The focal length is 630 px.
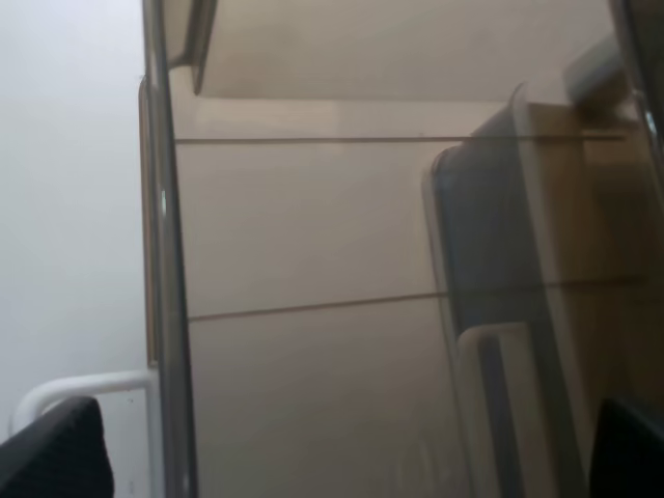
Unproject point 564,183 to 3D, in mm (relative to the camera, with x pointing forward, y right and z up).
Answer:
(271, 98, 29)

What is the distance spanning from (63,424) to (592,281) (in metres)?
0.227

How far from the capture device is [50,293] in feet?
0.959

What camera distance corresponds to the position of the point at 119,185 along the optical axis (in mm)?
311

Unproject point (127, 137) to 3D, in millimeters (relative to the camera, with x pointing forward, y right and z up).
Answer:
(317, -103, 56)

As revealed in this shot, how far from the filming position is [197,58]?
0.693 feet

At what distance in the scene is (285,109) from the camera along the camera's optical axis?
0.802 feet

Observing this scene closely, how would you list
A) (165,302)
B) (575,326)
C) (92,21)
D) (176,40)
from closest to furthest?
(165,302), (176,40), (575,326), (92,21)

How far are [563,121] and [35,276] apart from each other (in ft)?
0.805

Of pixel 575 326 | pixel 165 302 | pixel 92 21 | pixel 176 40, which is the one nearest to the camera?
pixel 165 302

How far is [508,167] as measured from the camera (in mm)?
272

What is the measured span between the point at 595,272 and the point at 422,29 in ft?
0.417

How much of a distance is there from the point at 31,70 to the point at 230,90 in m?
0.140

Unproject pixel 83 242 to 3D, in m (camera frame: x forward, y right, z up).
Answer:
(0.301, -0.118, 0.004)

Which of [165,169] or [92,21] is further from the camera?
[92,21]

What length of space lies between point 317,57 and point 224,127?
4.5cm

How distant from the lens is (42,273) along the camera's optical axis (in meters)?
0.293

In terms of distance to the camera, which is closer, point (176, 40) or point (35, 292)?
point (176, 40)

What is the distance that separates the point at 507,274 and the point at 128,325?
0.175 meters

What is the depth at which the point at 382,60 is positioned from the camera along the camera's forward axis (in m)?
0.229

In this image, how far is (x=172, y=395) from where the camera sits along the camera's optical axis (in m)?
0.141

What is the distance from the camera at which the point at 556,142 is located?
0.273 meters
